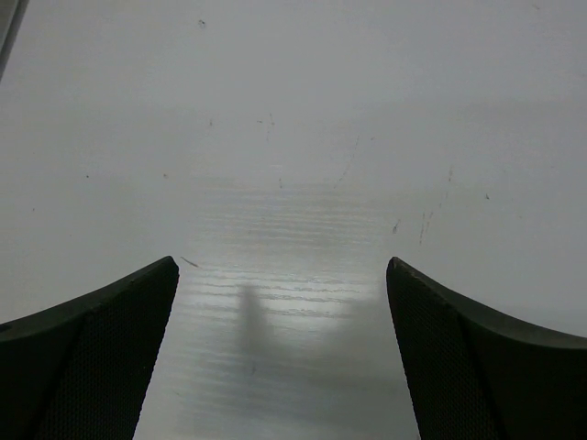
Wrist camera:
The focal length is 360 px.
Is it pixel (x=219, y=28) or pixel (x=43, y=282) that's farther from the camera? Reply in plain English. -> pixel (x=219, y=28)
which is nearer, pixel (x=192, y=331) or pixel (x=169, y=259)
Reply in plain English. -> That would be pixel (x=169, y=259).
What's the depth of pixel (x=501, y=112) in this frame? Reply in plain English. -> About 20.2 cm from the camera.
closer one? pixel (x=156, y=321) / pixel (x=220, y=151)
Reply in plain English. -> Pixel (x=156, y=321), by the look of it.
